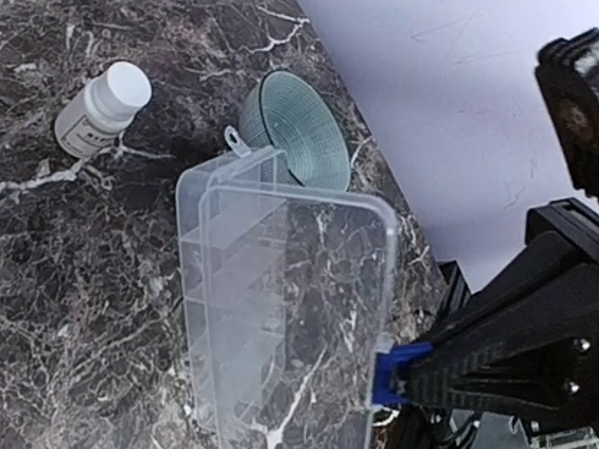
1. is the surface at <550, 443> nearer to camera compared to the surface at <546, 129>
no
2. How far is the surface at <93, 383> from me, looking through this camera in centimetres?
23.1cm
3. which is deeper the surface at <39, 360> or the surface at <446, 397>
the surface at <39, 360>
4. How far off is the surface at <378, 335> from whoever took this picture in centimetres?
15.7cm
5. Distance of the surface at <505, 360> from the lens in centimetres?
16.7cm
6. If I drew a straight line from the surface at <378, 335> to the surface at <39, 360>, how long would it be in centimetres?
16.5cm
